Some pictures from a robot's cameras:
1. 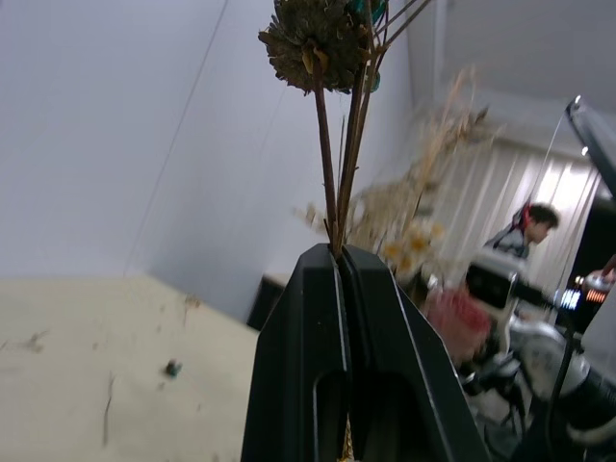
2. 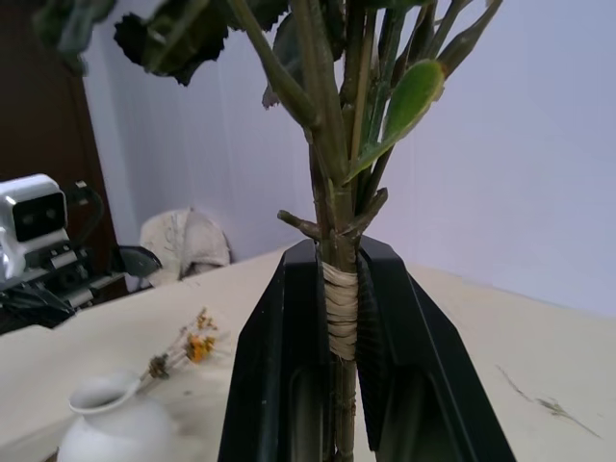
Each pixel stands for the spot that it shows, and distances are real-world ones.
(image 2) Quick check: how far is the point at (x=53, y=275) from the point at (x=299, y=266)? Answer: 0.270 m
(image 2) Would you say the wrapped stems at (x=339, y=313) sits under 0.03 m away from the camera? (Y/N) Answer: N
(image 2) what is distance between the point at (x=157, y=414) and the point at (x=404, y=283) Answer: 0.275 m
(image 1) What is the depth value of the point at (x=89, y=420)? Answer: 0.359 m
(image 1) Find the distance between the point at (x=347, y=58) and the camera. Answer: 0.105 m
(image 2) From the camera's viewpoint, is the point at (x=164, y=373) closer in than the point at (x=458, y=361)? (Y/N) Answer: N
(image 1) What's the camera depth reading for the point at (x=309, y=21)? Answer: 0.104 m
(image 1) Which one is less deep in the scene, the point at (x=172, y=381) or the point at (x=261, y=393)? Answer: the point at (x=261, y=393)
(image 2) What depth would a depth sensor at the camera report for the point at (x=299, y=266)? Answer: 0.072 m
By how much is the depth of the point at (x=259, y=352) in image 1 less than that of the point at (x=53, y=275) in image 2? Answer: 0.207 m
